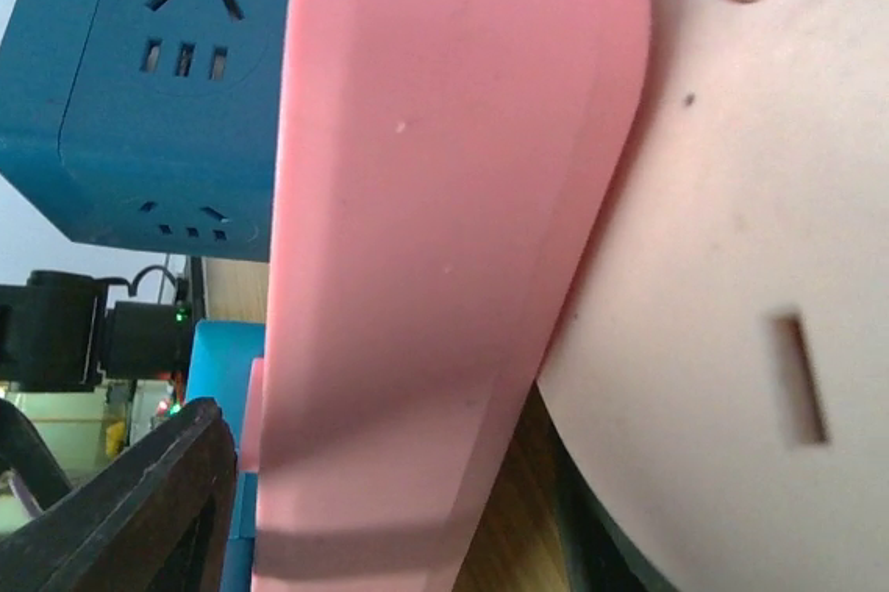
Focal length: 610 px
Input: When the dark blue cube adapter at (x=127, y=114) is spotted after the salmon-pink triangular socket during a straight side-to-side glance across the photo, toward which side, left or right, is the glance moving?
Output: left
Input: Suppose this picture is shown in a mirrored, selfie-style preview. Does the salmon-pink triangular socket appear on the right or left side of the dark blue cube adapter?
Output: left
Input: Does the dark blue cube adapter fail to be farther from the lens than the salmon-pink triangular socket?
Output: no
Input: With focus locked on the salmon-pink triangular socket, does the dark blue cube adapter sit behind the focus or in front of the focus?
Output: behind the focus
